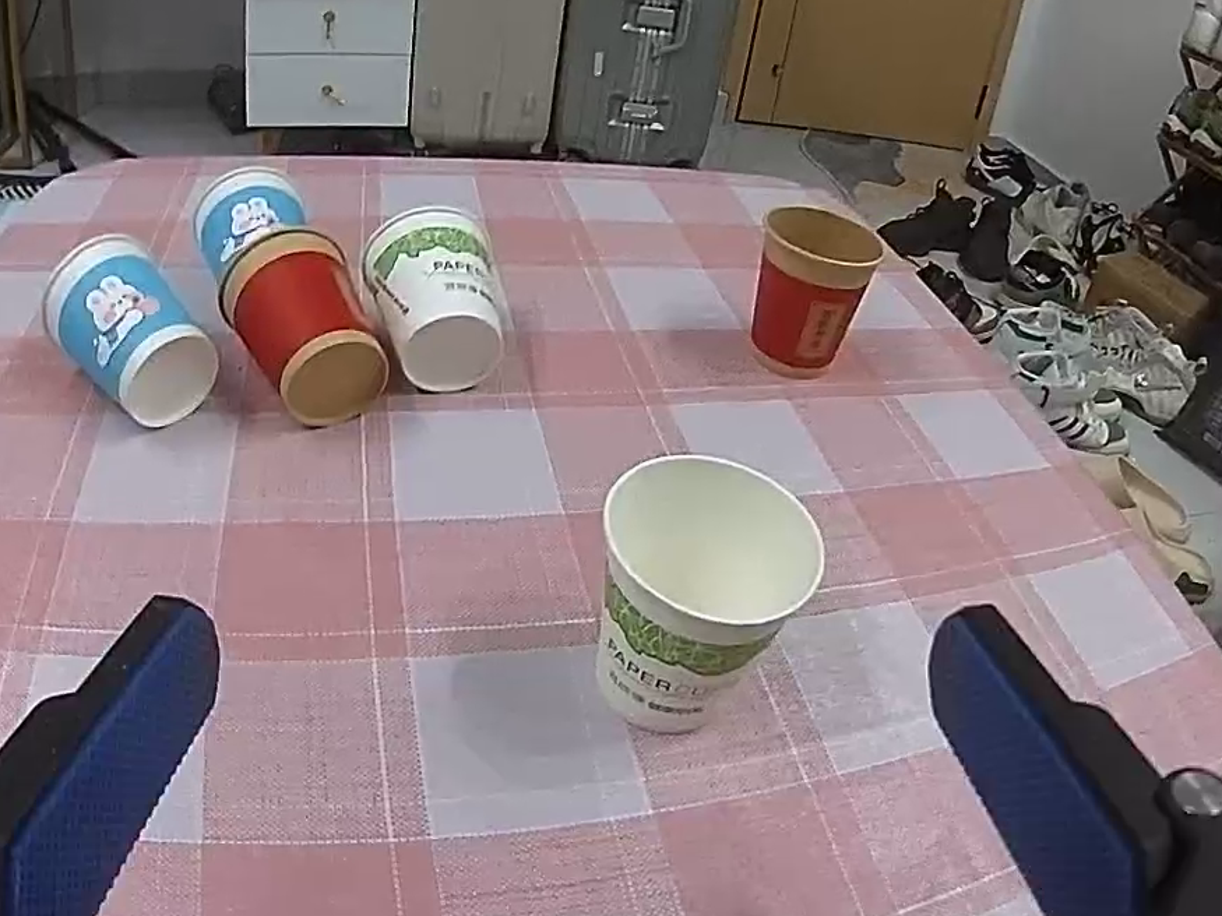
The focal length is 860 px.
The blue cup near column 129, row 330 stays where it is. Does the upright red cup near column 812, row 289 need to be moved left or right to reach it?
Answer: left
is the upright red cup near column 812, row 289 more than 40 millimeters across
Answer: Yes.
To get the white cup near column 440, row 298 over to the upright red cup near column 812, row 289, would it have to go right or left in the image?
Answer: right
